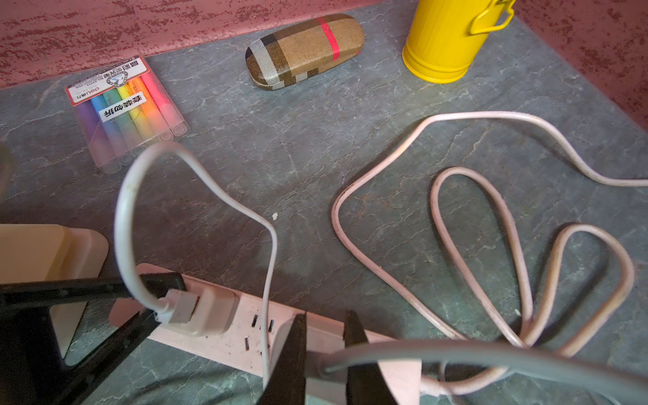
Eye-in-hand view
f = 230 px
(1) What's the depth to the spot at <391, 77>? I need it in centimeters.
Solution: 31
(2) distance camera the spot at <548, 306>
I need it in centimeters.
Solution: 19
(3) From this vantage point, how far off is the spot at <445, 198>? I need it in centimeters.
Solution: 24
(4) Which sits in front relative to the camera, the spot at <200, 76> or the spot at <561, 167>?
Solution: spot at <561, 167>
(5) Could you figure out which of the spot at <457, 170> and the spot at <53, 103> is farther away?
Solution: spot at <53, 103>
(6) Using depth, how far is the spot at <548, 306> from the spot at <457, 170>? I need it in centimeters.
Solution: 13
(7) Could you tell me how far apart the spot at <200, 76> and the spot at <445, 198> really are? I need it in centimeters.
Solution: 34
